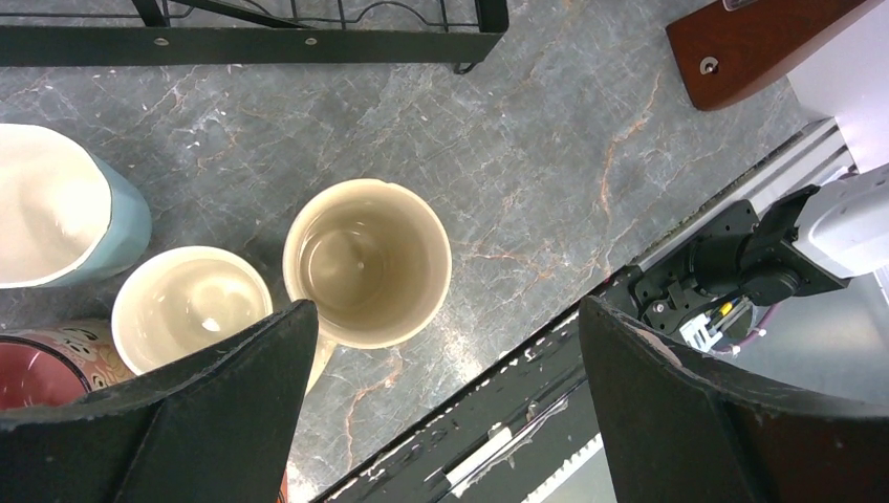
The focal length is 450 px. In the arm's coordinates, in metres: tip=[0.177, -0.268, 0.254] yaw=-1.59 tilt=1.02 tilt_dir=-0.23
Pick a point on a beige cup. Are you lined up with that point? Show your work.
Beige cup: at (365, 248)
Spot straight below the gripper: (357, 305)
Offset right in the image ≈ 0.007 m
Offset up in the image ≈ 0.047 m
Image right, in the arm's axes = (cos(yaw), sin(yaw)) = (cos(-1.59), sin(-1.59)) = (-0.019, -1.000)
Image up, in the arm's axes = (-sin(yaw), cos(yaw)) = (1.000, -0.019)
Move = offset right * image right + offset up * image up = 0.007 * (-0.019, -1.000) + 0.047 * (1.000, -0.019) = (0.047, -0.008) m
Target = tip + move = (0.177, -0.268) + (0.047, -0.008) = (0.224, -0.276) m
Length of the move = sqrt(0.047^2 + (-0.008)^2) = 0.048 m
Lined up (within 0.02 m)? 0.048 >= 0.02, so no
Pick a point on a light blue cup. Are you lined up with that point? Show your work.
Light blue cup: at (76, 217)
Spot straight below the gripper: (357, 305)
Offset right in the image ≈ -0.194 m
Offset up in the image ≈ 0.063 m
Image right, in the arm's axes = (cos(yaw), sin(yaw)) = (cos(-1.59), sin(-1.59)) = (-0.019, -1.000)
Image up, in the arm's axes = (-sin(yaw), cos(yaw)) = (1.000, -0.019)
Move = offset right * image right + offset up * image up = -0.194 * (-0.019, -1.000) + 0.063 * (1.000, -0.019) = (0.067, 0.193) m
Target = tip + move = (0.177, -0.268) + (0.067, 0.193) = (0.244, -0.075) m
Length of the move = sqrt(0.067^2 + 0.193^2) = 0.204 m
Lined up (within 0.02 m)? 0.204 >= 0.02, so no
